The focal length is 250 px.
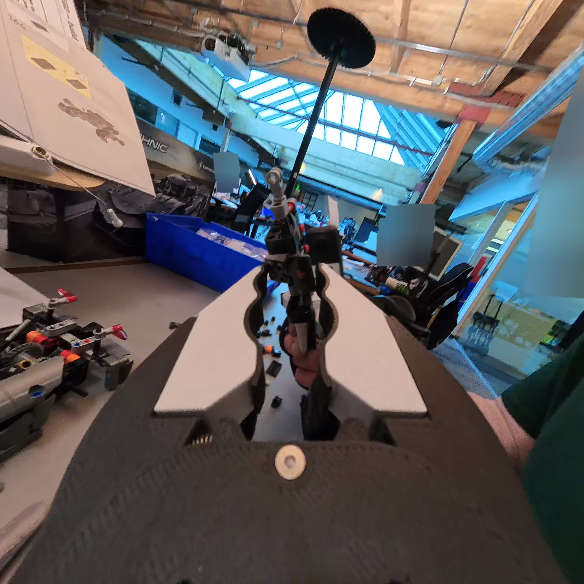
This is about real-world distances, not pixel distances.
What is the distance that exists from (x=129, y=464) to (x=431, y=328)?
93.09 inches

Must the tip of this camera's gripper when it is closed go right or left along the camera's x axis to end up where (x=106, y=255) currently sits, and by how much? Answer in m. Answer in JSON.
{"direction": "left", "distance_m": 0.360}

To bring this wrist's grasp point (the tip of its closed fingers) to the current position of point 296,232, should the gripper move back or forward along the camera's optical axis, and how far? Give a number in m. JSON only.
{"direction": "back", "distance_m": 0.018}

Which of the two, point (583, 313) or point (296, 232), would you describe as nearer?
point (296, 232)

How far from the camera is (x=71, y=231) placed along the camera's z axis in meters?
0.400

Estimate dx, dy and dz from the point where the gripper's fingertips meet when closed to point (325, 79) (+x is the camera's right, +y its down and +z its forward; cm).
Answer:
(19.3, -123.0, 128.5)

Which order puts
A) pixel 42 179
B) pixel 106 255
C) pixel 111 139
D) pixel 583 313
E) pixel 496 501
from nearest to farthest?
pixel 496 501, pixel 42 179, pixel 111 139, pixel 106 255, pixel 583 313

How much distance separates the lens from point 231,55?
3.688m

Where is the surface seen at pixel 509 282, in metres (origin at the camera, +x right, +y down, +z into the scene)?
(3.208, -0.142, 3.622)

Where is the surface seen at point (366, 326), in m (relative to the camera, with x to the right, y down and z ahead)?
(0.027, 0.013, 0.088)

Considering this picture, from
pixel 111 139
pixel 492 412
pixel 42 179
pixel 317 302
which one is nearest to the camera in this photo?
pixel 317 302

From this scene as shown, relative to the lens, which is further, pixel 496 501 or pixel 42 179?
pixel 42 179

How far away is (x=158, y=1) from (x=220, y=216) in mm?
4604

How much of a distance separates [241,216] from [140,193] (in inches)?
86.52

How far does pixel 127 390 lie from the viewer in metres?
0.067

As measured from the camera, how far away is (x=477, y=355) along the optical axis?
11.946ft

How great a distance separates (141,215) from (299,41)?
485.5cm

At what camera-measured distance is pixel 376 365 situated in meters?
0.074

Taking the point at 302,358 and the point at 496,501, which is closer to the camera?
the point at 496,501

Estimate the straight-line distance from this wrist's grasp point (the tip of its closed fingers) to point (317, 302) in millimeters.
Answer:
46

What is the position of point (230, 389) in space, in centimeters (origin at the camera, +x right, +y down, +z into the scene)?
(-1.7, 2.7, 6.7)

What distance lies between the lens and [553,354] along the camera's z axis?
339.9 centimetres

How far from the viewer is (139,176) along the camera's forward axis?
1.119 ft

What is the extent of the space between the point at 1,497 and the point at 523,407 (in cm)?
53.0

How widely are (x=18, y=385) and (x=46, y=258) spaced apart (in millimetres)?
339

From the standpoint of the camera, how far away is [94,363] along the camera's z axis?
0.253 meters

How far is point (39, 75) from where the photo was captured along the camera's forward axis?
264 millimetres
